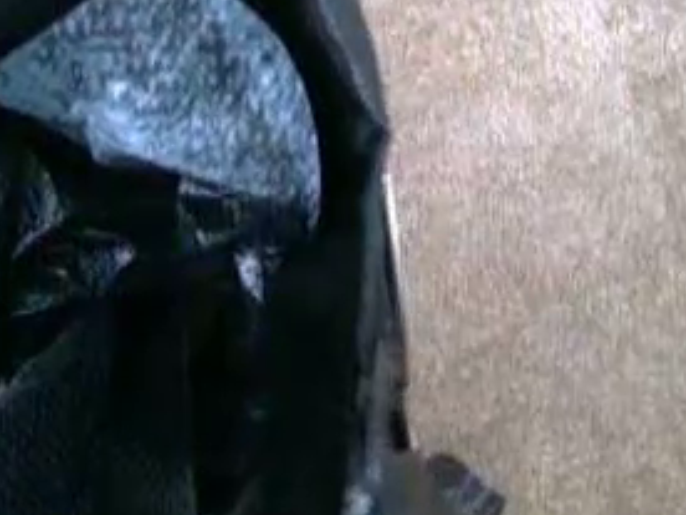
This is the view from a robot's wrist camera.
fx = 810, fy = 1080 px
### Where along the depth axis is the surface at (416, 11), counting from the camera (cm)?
roughly 50.2 cm

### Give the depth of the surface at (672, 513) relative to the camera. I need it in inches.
roughly 14.5 in

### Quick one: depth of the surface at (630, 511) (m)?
roughly 0.373 m

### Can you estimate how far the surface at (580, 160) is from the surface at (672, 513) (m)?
roughly 0.149 m

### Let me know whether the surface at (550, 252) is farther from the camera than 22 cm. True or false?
true

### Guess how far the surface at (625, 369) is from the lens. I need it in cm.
roughly 39.6 cm

